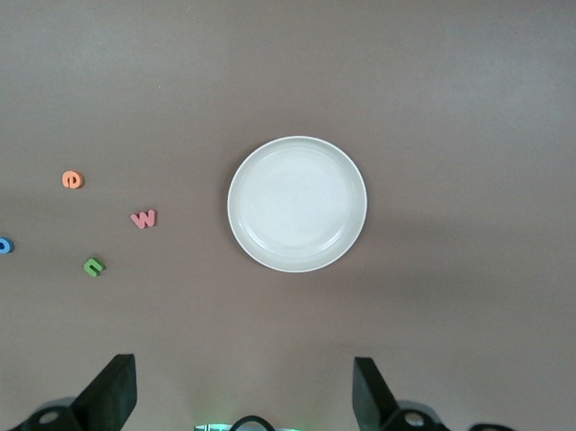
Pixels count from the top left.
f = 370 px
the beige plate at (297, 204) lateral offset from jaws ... right 0.051 m
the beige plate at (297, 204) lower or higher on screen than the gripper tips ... higher
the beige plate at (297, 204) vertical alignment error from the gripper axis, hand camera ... up 0.055 m
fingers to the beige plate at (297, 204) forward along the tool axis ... 0.388 m
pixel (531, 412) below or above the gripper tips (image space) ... below
